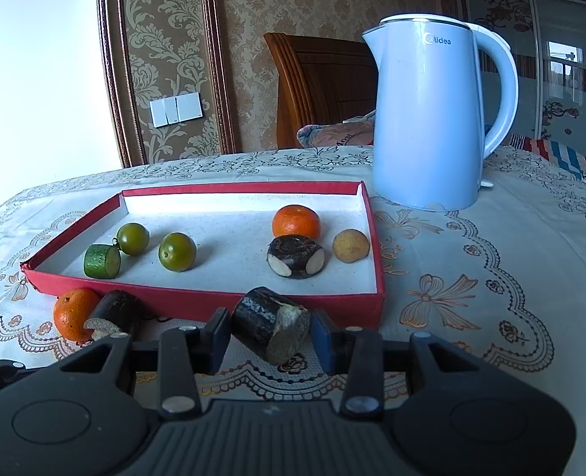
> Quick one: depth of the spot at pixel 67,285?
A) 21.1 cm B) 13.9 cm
A
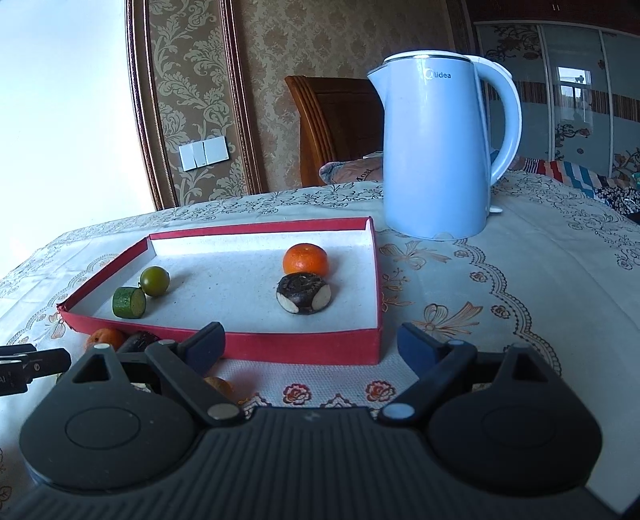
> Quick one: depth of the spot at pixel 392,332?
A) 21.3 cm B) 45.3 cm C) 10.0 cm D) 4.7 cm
A
